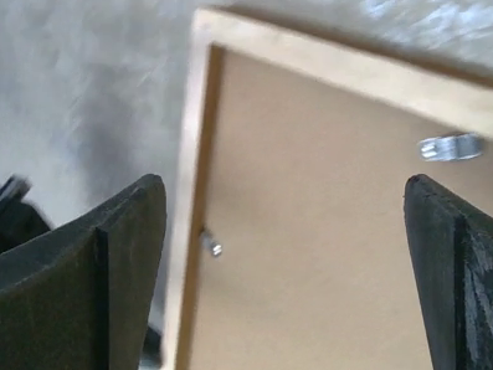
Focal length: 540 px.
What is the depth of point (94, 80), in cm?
38.4
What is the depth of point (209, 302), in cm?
30.0
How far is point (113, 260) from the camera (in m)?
0.103
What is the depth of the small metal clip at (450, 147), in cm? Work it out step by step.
True size ≈ 2.2 cm
Endpoints: (420, 151), (483, 144)
Apparent size = √((483 − 420)² + (151 − 144)²) = 63 px
Depth = focal length × true size / apparent size = 540 × 2.2 / 63 = 18.9 cm
